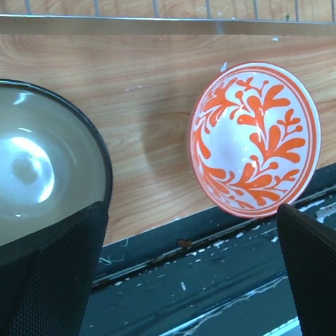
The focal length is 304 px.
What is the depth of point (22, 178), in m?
0.21
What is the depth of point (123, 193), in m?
0.25
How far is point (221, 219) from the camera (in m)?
0.30
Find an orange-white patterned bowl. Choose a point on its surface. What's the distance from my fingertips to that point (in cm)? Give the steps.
Where the fingertips would meet: pixel (190, 208), depth ≈ 14.9 cm
Orange-white patterned bowl: pixel (254, 138), depth ≈ 26.9 cm
Ahead = object depth − fingertip depth = 26.9 − 14.9 = 12.0 cm
Right of the fingertips ≈ 5.6 cm
Down from the fingertips ≈ -4.7 cm
Total distance = √(ahead² + right² + down²) = √(12.0² + 5.6² + (-4.7)²) = 14.1 cm
